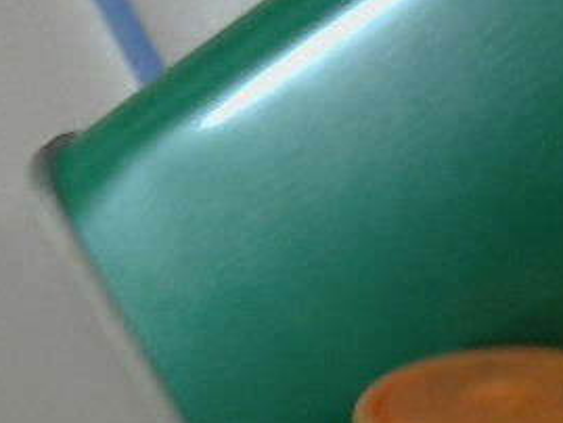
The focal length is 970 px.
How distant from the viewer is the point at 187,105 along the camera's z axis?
0.181 m

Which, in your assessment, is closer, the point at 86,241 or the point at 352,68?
the point at 352,68

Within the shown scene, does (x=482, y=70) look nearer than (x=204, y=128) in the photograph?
Yes

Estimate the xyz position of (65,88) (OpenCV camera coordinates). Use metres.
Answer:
(-0.058, -0.033, 0.282)

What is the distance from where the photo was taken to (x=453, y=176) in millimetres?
163

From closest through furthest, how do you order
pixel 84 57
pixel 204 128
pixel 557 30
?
pixel 557 30
pixel 204 128
pixel 84 57

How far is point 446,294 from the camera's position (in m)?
0.168

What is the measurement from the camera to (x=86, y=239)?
193 millimetres

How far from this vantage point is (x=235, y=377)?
0.627ft

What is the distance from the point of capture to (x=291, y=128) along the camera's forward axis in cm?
17.4

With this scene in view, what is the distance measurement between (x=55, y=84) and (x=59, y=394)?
0.311 feet

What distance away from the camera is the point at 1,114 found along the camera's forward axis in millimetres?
294

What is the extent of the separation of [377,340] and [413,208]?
2.6 cm

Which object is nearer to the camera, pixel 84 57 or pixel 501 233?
pixel 501 233

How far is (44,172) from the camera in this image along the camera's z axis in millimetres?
196

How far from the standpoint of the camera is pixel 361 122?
0.169m

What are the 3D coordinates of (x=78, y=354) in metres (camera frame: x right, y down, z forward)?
(-0.060, 0.044, 0.302)

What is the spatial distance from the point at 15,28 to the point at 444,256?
6.51 inches

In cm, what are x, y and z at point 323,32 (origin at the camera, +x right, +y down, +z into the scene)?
(0.7, -3.0, 16.7)

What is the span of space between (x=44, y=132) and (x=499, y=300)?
166 mm

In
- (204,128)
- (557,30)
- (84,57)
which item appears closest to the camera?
(557,30)

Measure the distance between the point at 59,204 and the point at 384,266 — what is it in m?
0.063

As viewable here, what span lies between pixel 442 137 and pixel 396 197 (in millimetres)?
14
